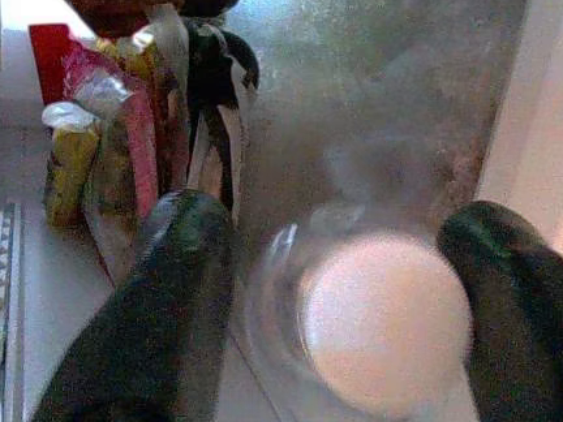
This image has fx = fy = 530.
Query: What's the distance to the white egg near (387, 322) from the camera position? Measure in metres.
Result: 0.082 m
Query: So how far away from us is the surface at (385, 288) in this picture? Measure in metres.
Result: 0.083 m
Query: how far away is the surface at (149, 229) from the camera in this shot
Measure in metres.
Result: 0.085 m
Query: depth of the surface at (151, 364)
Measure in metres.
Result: 0.060 m
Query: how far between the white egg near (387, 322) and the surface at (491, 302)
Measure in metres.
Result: 0.016 m
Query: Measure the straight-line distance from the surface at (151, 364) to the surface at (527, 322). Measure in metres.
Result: 0.047 m
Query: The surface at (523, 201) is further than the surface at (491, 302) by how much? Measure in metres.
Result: 0.060 m
